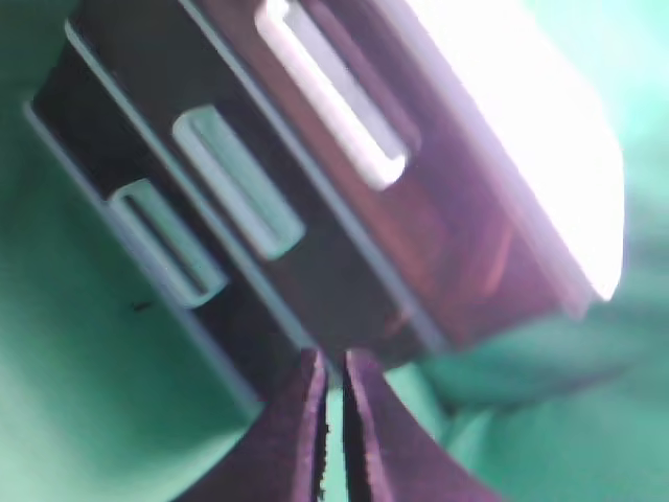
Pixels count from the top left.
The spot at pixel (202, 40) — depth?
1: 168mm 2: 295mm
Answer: 2
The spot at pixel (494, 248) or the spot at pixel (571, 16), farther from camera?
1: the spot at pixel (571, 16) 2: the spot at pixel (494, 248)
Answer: 1
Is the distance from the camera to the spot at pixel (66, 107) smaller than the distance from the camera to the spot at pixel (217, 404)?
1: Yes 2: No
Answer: 1
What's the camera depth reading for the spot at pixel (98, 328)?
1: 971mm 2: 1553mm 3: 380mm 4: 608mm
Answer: 3
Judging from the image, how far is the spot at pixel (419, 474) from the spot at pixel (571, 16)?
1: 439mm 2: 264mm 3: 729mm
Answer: 1
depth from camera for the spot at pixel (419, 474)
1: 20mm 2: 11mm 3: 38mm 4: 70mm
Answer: 4
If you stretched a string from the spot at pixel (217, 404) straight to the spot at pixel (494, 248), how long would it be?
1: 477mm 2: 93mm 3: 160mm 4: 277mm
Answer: 4
